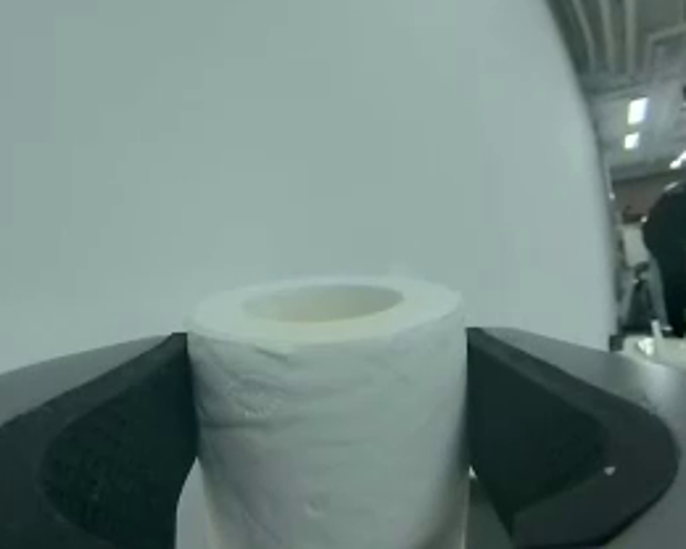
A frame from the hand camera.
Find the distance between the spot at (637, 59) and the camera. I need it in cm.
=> 268.6
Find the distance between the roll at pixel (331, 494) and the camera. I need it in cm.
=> 8.6
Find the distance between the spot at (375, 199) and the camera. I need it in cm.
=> 23.0
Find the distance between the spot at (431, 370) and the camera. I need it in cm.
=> 8.6
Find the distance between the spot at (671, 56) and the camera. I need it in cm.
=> 276.0
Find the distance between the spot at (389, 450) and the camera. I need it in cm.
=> 8.6
